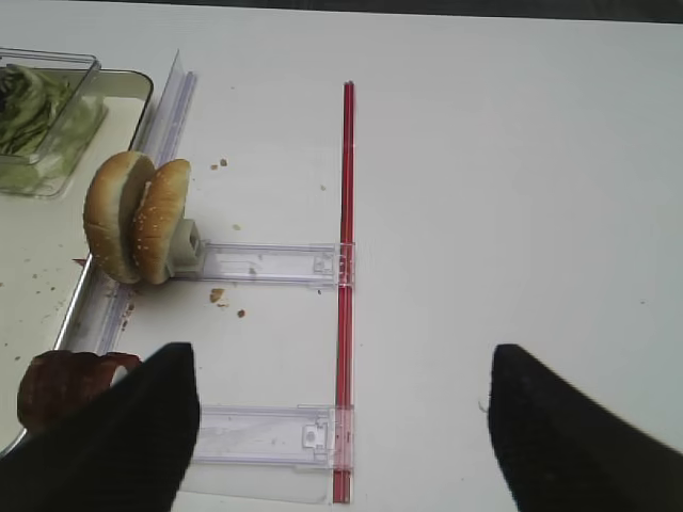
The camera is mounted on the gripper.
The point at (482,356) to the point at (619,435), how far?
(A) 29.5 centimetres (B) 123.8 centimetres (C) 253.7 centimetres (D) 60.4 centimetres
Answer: (A)
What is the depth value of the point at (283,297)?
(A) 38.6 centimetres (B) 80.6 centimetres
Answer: (A)
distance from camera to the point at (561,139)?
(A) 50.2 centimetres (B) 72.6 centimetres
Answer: (A)
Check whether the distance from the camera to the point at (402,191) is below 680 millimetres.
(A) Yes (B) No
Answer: (A)
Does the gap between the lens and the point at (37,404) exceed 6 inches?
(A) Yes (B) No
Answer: (A)
